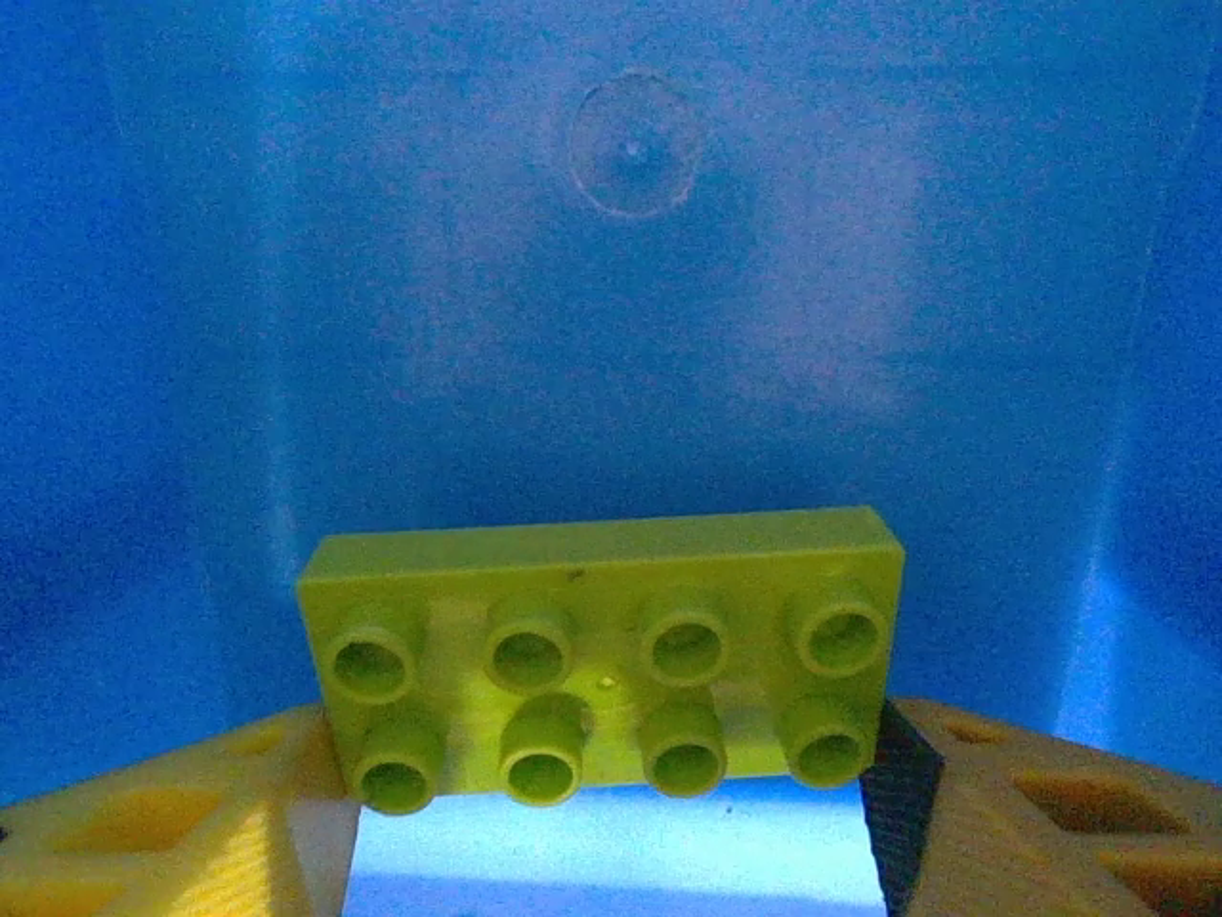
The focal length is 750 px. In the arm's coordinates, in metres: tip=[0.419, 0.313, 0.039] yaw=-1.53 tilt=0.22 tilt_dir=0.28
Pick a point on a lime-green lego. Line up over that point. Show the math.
Lime-green lego: pixel (537, 663)
Going straight down, the gripper lands at: (614, 744)
Gap right in the image ≈ -0.007 m
Gap up in the image ≈ 0.015 m
Image right, in the arm's axes = (cos(yaw), sin(yaw)) = (cos(-1.53), sin(-1.53)) = (0.041, -0.999)
Image up, in the arm's axes = (-sin(yaw), cos(yaw)) = (0.999, 0.041)
Move = gap right × image right + gap up × image up = -0.007 × (0.041, -0.999) + 0.015 × (0.999, 0.041) = (0.015, 0.008) m
Target = tip + move = (0.419, 0.313) + (0.015, 0.008) = (0.434, 0.321) m
Distance to move = √(0.015² + 0.008²) = 0.017 m
Lined up already (within 0.02 m)? 0.017 < 0.02, so yes
